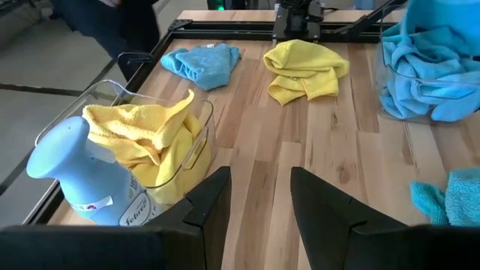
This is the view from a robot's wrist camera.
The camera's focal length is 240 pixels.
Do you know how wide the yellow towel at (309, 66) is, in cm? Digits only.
16.2
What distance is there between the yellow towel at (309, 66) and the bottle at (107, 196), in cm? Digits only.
48.8
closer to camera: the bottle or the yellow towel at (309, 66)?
bottle
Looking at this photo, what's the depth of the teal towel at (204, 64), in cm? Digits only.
57.6
